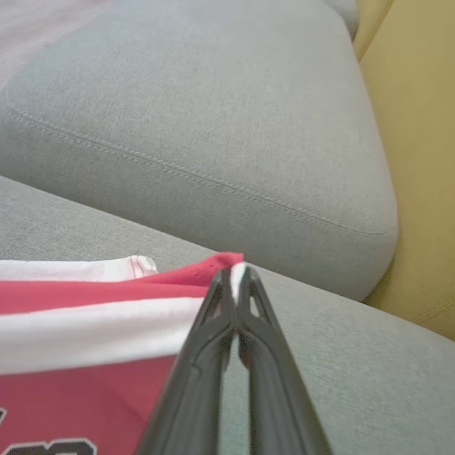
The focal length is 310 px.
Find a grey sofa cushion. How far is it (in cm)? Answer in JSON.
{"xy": [188, 121], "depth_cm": 38.9}
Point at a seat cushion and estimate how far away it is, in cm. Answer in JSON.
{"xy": [410, 395], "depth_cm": 23.3}
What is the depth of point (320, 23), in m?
0.932
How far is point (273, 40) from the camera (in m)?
0.663
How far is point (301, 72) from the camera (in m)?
0.594
